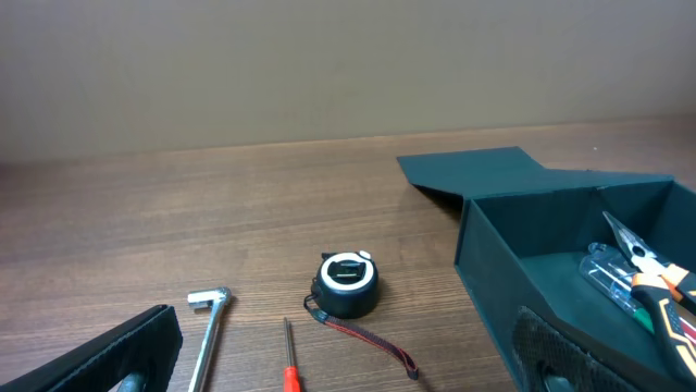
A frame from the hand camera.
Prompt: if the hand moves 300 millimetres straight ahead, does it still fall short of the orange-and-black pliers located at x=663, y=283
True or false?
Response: false

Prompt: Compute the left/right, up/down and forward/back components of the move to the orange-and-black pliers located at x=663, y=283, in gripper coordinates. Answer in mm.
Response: right by 232 millimetres; down by 98 millimetres; forward by 133 millimetres

